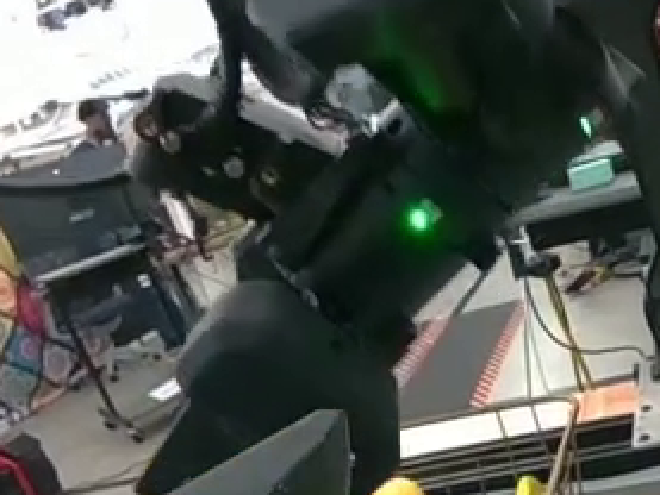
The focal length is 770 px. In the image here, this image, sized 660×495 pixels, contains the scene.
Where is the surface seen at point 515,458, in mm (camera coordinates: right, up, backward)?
(152, -174, -612)

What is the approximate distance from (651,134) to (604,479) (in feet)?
0.891

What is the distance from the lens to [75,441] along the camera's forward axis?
4.471m

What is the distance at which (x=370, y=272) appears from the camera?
0.257 m

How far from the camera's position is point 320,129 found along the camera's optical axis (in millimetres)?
259

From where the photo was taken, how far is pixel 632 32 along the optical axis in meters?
0.480

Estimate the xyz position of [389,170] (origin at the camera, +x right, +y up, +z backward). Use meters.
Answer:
(0.020, 0.025, -0.253)

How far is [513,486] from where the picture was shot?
0.587 metres

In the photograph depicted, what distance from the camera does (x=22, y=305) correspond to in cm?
479.8

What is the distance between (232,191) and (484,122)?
0.283 feet

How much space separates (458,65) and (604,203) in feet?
2.832

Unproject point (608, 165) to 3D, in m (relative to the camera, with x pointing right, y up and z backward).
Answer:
(0.403, 0.123, -1.080)

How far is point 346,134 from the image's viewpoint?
25.7cm

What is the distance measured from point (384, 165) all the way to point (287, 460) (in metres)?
0.173

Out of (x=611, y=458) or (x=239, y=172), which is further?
(x=611, y=458)

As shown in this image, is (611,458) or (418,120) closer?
(418,120)

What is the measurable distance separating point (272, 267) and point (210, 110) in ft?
0.172

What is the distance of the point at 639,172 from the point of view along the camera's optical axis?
50.9 centimetres

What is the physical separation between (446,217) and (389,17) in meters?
0.072

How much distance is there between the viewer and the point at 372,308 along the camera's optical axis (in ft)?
0.854
